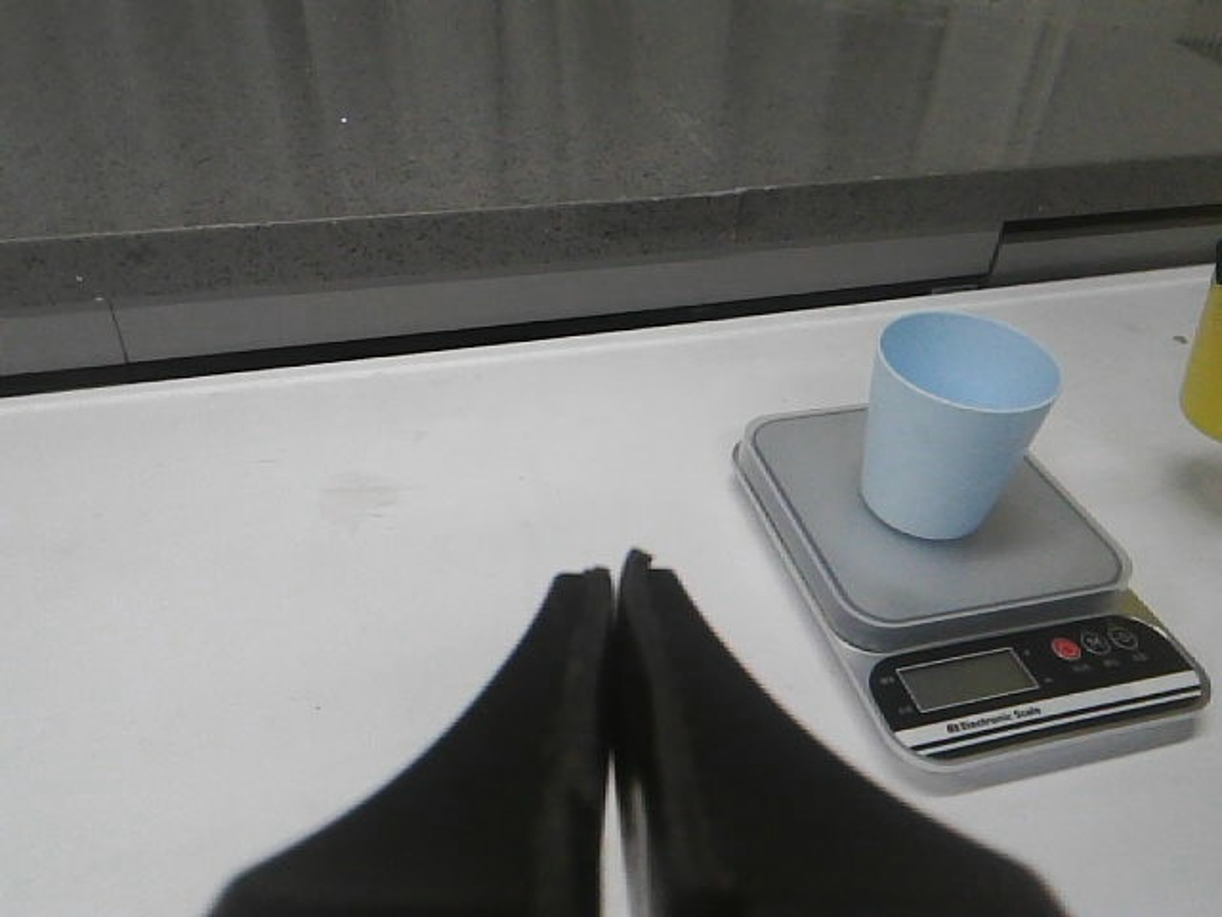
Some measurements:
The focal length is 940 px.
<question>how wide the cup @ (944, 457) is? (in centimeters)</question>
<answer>6.7</answer>
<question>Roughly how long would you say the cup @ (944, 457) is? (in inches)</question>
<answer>3.9</answer>
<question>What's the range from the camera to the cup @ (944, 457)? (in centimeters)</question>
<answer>38.5</answer>
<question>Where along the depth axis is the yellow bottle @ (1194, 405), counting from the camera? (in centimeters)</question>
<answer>47.2</answer>
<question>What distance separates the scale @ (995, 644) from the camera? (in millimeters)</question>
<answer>399</answer>
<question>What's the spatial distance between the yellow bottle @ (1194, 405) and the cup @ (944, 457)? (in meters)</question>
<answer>0.178</answer>
